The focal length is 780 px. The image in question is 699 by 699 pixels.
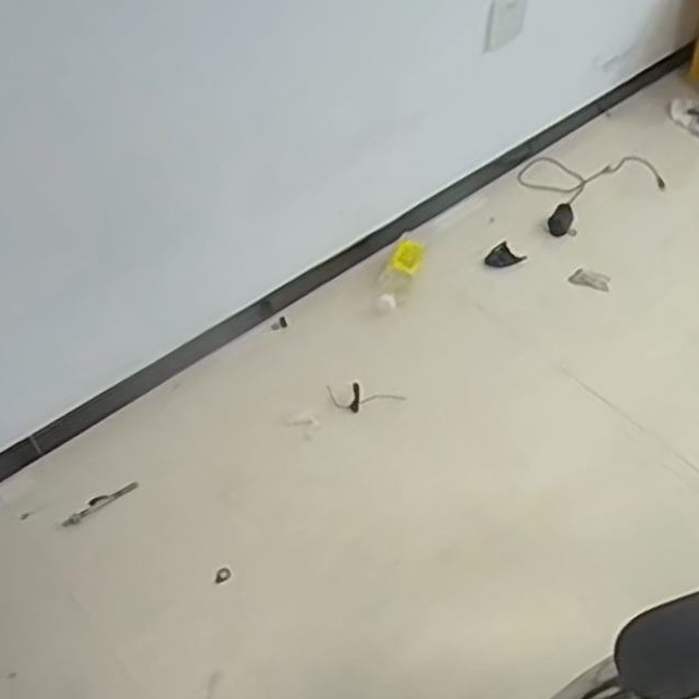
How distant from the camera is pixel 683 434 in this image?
1.203 meters

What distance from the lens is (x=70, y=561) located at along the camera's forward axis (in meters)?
1.065

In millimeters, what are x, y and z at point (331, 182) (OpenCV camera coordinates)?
(-28, -271, 1306)

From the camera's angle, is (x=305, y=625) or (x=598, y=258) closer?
(x=305, y=625)

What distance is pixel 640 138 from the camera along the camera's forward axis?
5.573 ft

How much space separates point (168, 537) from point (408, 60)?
82.1 cm

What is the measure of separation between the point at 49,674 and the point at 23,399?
0.365 metres

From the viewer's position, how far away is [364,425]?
121.9 centimetres

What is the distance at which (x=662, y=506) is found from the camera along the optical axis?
45.54 inches

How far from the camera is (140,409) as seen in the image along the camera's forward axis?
1224mm

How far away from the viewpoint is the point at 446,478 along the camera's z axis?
1.178 m

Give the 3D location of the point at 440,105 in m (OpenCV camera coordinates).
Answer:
(0.160, -0.424, 1.393)

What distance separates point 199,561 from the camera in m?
1.067

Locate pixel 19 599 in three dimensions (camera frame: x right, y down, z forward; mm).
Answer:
(-436, 331, 1029)

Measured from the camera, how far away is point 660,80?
1.839 m

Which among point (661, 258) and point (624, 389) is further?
point (661, 258)

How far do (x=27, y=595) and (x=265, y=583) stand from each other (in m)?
0.312

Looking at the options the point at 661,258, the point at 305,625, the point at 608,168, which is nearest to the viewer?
the point at 305,625

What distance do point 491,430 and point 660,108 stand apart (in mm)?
979

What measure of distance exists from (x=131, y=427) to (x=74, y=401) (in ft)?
0.296

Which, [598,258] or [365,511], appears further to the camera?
[598,258]

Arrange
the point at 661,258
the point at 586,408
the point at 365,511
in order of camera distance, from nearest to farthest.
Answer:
the point at 365,511, the point at 586,408, the point at 661,258

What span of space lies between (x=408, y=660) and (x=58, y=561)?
0.494 meters
